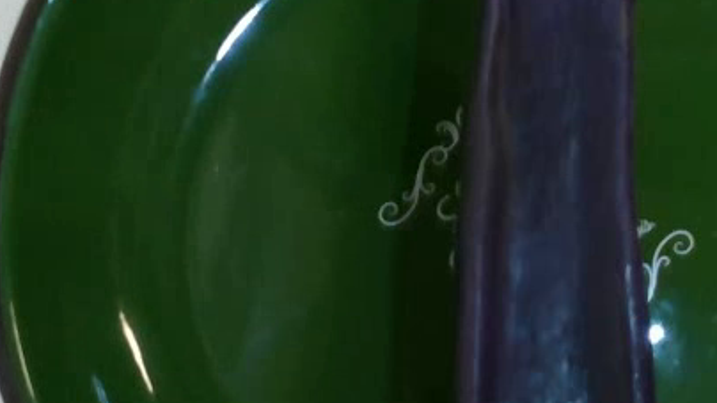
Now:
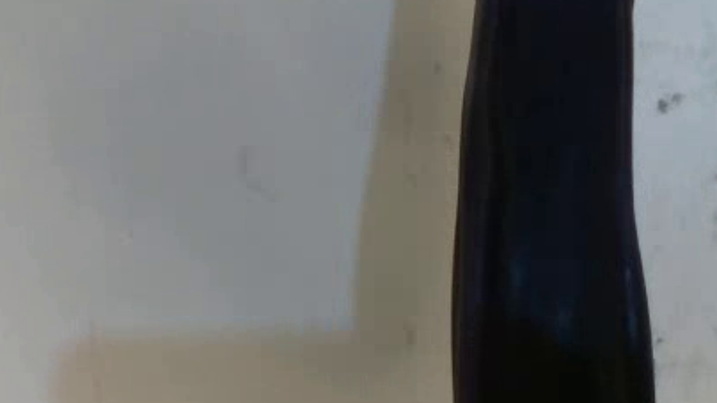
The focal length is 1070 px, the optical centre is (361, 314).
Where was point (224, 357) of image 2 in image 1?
out of view
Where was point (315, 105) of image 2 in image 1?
out of view
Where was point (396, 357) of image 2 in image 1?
out of view
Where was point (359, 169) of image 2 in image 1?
out of view
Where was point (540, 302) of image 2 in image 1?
moved
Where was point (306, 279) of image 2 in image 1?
out of view
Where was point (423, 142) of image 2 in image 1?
out of view
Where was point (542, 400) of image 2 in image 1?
moved
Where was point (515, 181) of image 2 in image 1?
moved
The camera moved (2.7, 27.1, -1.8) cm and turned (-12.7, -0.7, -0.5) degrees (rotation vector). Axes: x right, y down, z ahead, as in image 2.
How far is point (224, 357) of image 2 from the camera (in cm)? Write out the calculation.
In image 1: out of view, so can't triangulate
Estimated depth ≈ 29.7 cm
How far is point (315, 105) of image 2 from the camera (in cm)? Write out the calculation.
In image 1: out of view, so can't triangulate
Estimated depth ≈ 28.8 cm
